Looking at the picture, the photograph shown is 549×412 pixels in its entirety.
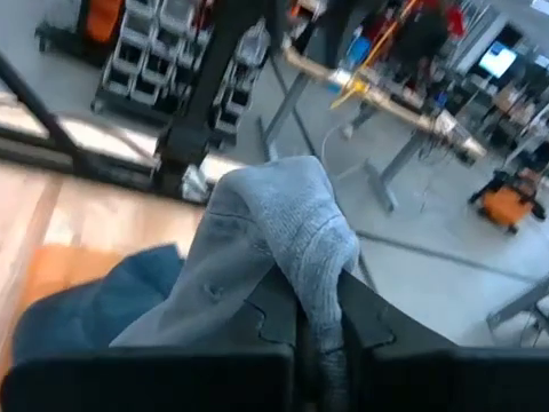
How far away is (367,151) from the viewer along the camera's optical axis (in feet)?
12.605

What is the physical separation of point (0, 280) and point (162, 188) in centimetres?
30.6

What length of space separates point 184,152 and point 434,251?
108.73 inches

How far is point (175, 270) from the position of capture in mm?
474

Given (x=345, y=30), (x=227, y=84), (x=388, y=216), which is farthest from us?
(x=388, y=216)

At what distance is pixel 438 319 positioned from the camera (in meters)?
2.354

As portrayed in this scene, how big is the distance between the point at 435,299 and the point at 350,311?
2731mm

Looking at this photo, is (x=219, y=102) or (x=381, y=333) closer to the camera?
(x=381, y=333)

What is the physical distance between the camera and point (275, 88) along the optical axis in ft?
12.462

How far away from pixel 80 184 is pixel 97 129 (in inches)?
6.43

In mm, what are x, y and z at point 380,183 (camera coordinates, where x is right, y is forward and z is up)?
(943, 3321, 200)

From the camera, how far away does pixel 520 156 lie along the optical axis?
5345mm

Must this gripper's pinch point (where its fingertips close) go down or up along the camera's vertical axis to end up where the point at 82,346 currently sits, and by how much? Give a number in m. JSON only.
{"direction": "down", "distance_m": 0.133}

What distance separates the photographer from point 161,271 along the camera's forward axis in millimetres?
460

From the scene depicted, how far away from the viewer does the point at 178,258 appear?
0.484 metres

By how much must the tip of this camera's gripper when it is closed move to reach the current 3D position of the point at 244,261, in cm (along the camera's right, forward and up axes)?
(-1.7, 0.0, 0.3)

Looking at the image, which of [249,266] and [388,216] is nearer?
[249,266]

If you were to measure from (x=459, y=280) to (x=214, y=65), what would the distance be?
9.296 feet

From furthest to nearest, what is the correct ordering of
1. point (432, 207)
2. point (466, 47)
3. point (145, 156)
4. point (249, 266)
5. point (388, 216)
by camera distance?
point (466, 47), point (432, 207), point (388, 216), point (145, 156), point (249, 266)

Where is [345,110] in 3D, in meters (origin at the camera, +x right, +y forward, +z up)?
(0.851, 4.435, 1.144)

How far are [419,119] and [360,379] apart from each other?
2815 millimetres

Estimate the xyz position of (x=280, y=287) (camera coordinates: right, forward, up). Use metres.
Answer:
(0.001, 0.082, -0.018)

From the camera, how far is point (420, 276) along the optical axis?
103.32 inches

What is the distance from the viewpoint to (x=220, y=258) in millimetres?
116

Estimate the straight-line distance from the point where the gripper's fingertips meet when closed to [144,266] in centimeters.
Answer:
38.4

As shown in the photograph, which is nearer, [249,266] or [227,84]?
[249,266]

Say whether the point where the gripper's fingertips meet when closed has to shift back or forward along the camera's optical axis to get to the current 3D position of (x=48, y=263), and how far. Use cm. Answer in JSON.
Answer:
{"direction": "forward", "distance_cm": 39.3}
